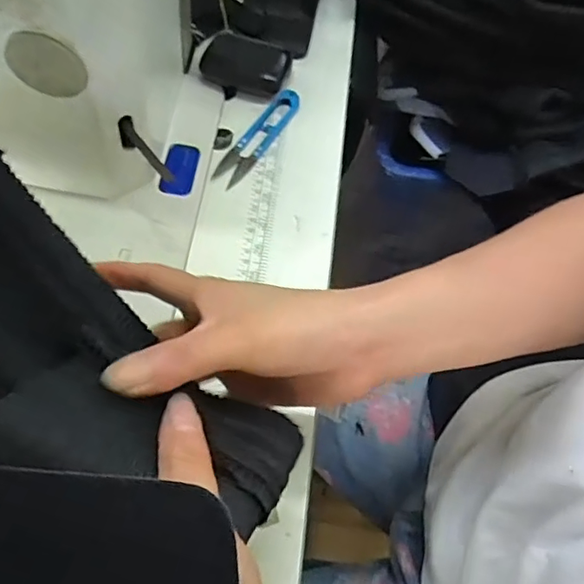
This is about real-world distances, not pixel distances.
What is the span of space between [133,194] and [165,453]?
29.5 cm

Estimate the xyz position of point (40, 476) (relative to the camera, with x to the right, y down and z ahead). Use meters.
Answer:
(-0.086, 0.063, 0.187)

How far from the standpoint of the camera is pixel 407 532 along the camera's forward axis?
507 mm

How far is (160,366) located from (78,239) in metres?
0.25

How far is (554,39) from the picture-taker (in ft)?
1.73

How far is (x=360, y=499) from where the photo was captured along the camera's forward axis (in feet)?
1.92

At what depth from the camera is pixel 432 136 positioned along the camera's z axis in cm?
70.7

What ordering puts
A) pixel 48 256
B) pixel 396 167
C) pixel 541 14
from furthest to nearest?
pixel 396 167 → pixel 541 14 → pixel 48 256

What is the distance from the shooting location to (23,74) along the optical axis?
0.34 m

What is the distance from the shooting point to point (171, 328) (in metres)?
0.30

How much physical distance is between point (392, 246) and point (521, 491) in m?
0.62

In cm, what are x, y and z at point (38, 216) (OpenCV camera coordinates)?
(-13.7, -4.1, 29.7)

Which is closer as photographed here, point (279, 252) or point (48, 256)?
point (48, 256)

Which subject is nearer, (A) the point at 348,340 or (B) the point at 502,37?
(A) the point at 348,340

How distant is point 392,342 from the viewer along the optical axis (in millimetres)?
261

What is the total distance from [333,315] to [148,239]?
254mm

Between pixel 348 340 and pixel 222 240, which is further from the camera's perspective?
pixel 222 240

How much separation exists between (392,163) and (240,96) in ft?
0.92

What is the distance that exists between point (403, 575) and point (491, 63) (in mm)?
514

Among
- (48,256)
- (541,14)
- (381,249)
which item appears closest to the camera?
(48,256)

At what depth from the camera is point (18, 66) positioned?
33.7cm

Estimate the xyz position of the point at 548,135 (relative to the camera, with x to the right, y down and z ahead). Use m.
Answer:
(0.271, -0.165, 0.582)

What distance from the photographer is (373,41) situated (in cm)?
67.2
